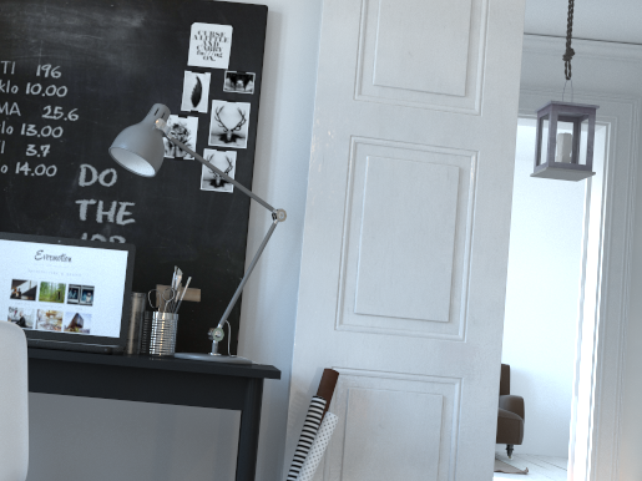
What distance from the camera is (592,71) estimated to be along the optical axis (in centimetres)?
684

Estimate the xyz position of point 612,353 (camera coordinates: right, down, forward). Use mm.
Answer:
(1719, 666, 6636)

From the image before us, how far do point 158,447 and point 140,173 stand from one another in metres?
0.91

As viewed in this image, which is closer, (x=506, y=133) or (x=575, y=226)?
(x=506, y=133)

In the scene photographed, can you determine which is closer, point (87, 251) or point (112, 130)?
point (87, 251)

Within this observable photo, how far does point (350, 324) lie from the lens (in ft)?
11.2

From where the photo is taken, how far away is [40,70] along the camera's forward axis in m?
3.49

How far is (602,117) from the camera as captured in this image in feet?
22.2

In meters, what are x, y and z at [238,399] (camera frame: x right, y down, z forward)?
(-0.21, 0.40, 2.78)

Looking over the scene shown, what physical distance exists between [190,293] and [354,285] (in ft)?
1.66

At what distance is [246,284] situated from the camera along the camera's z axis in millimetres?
3534

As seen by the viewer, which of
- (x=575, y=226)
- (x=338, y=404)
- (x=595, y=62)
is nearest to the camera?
(x=338, y=404)

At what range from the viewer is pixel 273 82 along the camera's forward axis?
360 centimetres

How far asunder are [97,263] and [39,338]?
267mm

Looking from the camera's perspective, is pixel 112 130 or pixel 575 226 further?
pixel 575 226

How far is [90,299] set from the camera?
10.2 ft

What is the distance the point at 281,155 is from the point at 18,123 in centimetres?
85

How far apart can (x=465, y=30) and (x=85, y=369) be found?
5.43 ft

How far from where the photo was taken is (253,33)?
140 inches

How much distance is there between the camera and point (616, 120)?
6.76m

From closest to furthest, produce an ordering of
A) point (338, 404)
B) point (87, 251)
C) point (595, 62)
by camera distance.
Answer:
point (87, 251) → point (338, 404) → point (595, 62)

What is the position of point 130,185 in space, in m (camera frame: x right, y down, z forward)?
(-0.60, -0.18, 3.48)

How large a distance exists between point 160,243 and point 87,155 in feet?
1.20
